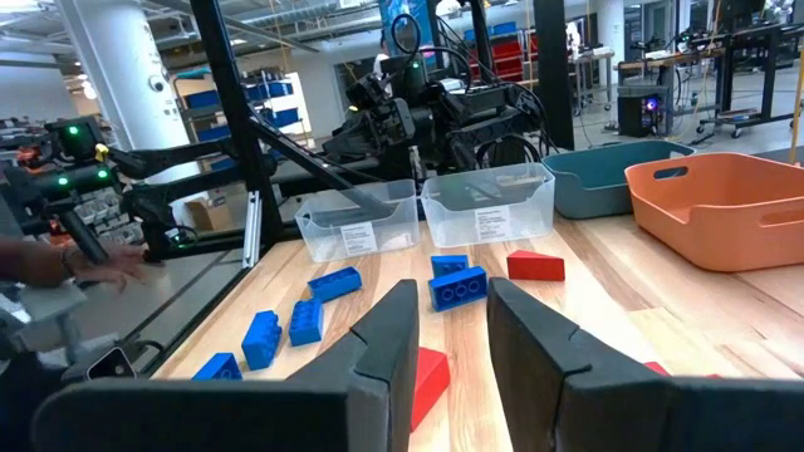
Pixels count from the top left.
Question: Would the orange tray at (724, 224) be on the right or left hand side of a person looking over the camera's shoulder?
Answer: right

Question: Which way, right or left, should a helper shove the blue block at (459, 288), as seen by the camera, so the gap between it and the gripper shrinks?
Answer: left

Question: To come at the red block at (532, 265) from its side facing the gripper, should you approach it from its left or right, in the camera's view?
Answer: left

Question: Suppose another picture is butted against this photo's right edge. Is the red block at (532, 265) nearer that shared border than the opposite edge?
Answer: yes

